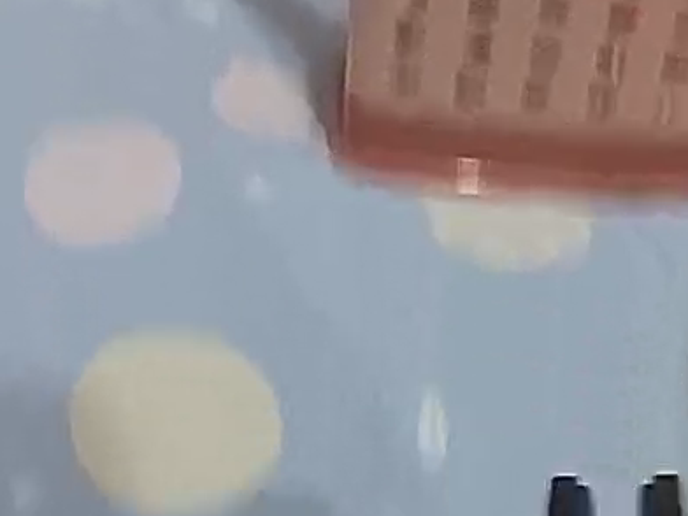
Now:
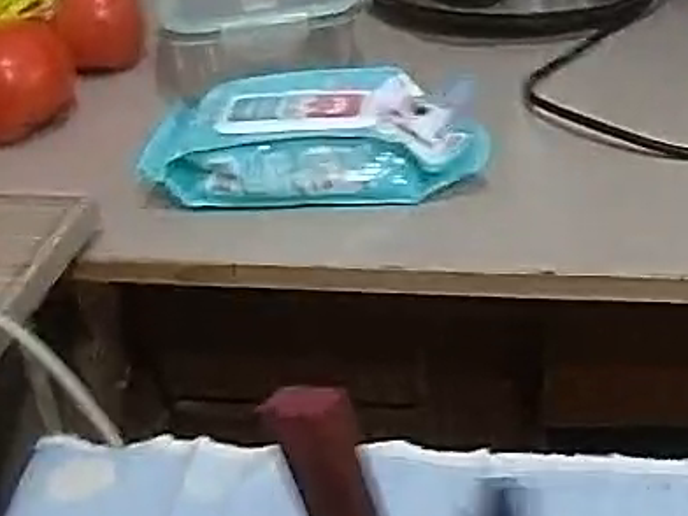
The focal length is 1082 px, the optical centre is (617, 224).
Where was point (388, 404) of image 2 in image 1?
out of view
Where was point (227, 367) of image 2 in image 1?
out of view
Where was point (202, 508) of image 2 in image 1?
out of view
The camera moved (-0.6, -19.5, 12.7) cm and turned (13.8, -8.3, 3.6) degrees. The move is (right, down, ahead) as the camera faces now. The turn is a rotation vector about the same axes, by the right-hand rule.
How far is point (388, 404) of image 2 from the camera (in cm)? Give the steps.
In image 1: out of view, so can't triangulate
Depth by eye: about 71.8 cm
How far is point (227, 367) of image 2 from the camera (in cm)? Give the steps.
In image 1: out of view, so can't triangulate
Depth by eye: about 70.4 cm
